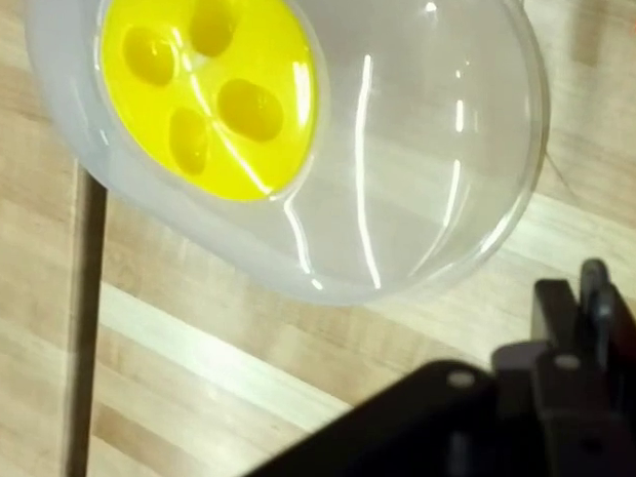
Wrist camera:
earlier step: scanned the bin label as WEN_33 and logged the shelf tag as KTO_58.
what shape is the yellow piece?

it's roughly round, like a disc.

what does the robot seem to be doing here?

it looks like the gripper is near a clear plastic item on a wooden surface, maybe about to pick it up or having just let it go.

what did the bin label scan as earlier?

the bin label scanned as WEN_33.

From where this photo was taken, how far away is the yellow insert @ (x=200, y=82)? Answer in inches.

11.8 in.

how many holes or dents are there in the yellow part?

there are four of them.

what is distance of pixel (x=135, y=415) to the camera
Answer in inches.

17.7 in.

